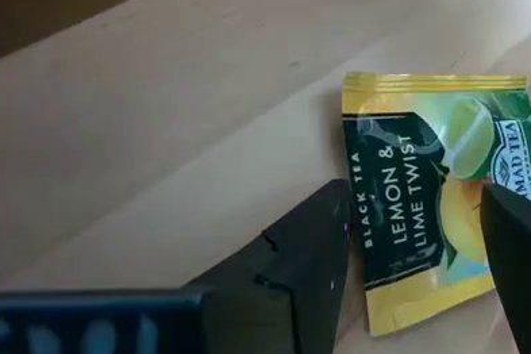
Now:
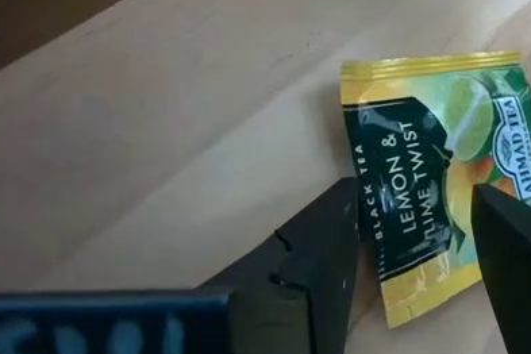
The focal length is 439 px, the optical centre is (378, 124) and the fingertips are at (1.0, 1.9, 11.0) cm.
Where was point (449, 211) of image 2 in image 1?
[441, 226]
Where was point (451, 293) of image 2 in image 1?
[440, 308]
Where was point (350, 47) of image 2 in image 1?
[359, 59]
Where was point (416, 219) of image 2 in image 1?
[408, 231]
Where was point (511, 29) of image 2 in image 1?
[517, 55]
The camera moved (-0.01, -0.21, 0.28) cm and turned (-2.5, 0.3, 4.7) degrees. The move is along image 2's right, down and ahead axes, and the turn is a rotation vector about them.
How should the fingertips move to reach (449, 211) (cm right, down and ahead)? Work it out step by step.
In image 1: (441, 226)
Lens distortion: small
Corrected for the turn = (441, 226) rotated by (2.5, -0.3, -4.7) degrees = (445, 201)
Shift in y = 201 - 211 = -10 px
Pixels from centre = 201 - 124 = 77 px
Depth = (focal length * move down - pixels from centre * move ahead) / shift = (439 * (-0.21) - 77 * 0.28) / (-10) = (-92.19 - 21.56) / (-10) = -113.75 / (-10) = 11.4 cm
Right of the camera = (x - centre x) * depth / focal length = (449 - 378) * 11.4 / 439 = 1.8 cm
Down from the camera = (y - centre y) * depth / focal length = (211 - 124) * 11.4 / 439 = 2.3 cm
Offset = (right, down, depth) - fingertips = (1.8, 2.3, 11.4) - (1.0, 1.9, 11.0) = (0.8, 0.4, 0.4) cm
Would the fingertips close on that exact spot? yes
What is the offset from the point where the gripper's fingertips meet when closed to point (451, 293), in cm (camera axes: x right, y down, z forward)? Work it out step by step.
In image 1: (440, 308)
Lens distortion: small
Corrected for the turn = (440, 308) rotated by (2.5, -0.3, -4.7) degrees = (450, 280)
Shift in y = 280 - 293 = -13 px
Pixels from centre = 280 - 124 = 156 px
Depth = (focal length * move down - pixels from centre * move ahead) / shift = (439 * (-0.21) - 156 * 0.28) / (-13) = (-92.19 - 43.68) / (-13) = -135.87 / (-13) = 10.5 cm
Right of the camera = (x - centre x) * depth / focal length = (451 - 378) * 10.5 / 439 = 1.7 cm
Down from the camera = (y - centre y) * depth / focal length = (293 - 124) * 10.5 / 439 = 4.0 cm
Offset = (right, down, depth) - fingertips = (1.7, 4.0, 10.5) - (1.0, 1.9, 11.0) = (0.7, 2.1, -0.5) cm
Would the fingertips close on that exact spot? no
